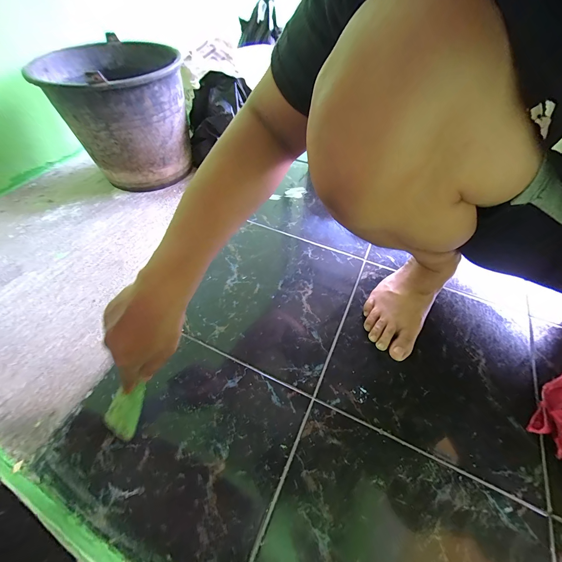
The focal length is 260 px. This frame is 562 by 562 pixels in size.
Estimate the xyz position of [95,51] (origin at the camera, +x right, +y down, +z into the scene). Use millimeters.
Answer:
(-443, -548, 629)

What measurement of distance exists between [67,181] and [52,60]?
27.2 cm

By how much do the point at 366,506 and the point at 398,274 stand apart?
343mm

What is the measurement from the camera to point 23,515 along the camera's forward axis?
0.923ft

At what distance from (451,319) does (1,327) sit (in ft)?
2.561

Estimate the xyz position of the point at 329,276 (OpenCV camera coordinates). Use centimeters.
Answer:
(9.6, -0.8, 52.2)

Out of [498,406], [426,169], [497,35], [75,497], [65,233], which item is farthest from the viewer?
[65,233]

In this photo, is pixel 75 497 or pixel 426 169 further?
pixel 75 497

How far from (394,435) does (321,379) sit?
119 millimetres

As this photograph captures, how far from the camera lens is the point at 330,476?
1.088 feet

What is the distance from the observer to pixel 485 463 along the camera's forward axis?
0.343m

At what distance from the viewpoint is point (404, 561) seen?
11.34 inches

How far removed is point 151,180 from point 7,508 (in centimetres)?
63.0

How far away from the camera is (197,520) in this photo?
1.000ft

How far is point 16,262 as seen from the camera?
53.9 centimetres

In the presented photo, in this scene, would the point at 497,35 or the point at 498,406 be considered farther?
the point at 498,406

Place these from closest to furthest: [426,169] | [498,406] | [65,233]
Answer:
1. [426,169]
2. [498,406]
3. [65,233]

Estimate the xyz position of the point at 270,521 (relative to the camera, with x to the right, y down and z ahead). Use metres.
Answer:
(-0.012, 0.279, 0.306)

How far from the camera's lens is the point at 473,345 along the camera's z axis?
442mm

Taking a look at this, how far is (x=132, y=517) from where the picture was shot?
30.3 cm

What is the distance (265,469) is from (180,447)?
0.114 meters

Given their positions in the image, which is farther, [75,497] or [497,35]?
[75,497]

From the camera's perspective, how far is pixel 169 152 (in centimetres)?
64.0
